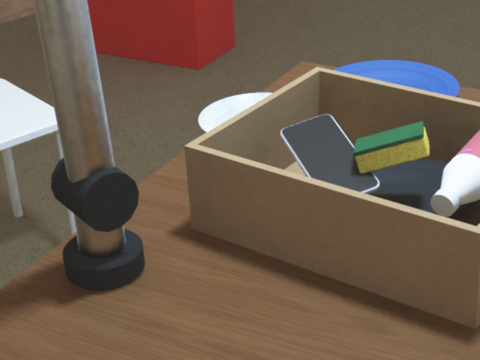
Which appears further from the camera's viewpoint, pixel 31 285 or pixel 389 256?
pixel 31 285

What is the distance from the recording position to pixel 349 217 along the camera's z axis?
1.15m

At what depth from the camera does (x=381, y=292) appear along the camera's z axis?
116.7 cm

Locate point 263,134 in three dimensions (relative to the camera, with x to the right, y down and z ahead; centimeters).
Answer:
(3.2, -6.2, 138.6)

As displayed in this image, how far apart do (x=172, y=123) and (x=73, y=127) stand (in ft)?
8.66

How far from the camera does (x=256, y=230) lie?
4.110ft

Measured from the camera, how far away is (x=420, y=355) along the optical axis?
1070mm

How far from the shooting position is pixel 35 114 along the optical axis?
276.1 centimetres

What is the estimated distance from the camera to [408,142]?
4.033ft

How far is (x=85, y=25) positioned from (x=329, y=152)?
0.37m

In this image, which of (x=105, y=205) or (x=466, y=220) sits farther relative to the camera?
(x=466, y=220)

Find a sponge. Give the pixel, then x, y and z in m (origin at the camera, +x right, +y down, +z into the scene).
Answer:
(391,148), at (0.184, -0.039, 1.234)

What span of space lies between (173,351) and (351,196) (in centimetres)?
26.0

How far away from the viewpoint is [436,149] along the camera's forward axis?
1.39 meters

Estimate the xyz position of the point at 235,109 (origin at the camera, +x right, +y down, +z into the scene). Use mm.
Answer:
(-8, -112, 1622)

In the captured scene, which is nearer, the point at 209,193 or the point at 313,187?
the point at 313,187

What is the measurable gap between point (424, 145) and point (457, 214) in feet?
0.45

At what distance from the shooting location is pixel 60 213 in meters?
3.21
